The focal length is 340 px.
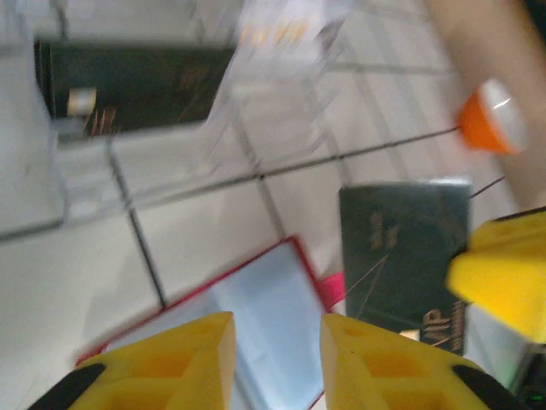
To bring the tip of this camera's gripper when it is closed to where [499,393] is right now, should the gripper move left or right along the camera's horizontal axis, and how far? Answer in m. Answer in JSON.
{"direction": "right", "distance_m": 0.037}

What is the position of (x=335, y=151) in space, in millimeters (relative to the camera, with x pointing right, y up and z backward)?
(61, 52, -321)

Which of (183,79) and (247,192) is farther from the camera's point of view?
(247,192)

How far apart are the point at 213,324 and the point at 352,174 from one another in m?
0.268

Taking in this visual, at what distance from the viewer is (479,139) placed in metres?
0.486

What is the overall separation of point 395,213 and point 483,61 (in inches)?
24.11

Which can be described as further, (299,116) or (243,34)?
(299,116)

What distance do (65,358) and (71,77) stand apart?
0.126m

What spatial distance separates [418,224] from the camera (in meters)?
0.137

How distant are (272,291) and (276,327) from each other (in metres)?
0.023

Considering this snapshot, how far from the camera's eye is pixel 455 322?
0.146 m

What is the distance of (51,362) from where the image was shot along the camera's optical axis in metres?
0.153

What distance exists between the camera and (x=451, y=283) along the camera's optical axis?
0.141 m

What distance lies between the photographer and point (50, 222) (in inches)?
6.67

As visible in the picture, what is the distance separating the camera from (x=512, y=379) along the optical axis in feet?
1.242

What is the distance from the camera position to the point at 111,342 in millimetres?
169

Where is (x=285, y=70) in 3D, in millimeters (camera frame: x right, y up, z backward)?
(10, 94, -232)

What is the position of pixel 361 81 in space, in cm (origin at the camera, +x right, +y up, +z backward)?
(10.4, 14.5, -39.0)

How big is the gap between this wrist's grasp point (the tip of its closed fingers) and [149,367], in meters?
0.036

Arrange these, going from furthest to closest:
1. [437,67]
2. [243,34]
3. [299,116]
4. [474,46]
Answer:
[474,46] > [437,67] > [299,116] > [243,34]

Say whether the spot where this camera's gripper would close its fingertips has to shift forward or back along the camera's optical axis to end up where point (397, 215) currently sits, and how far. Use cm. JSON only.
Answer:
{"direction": "forward", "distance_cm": 4.3}

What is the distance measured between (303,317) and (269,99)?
0.586ft

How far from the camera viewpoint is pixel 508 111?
1.719 feet

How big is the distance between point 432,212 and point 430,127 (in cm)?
37.4

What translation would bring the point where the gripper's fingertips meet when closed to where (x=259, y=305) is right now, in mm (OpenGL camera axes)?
(-9, -29, -123)

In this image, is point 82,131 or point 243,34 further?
point 243,34

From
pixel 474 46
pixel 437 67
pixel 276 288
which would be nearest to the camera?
pixel 276 288
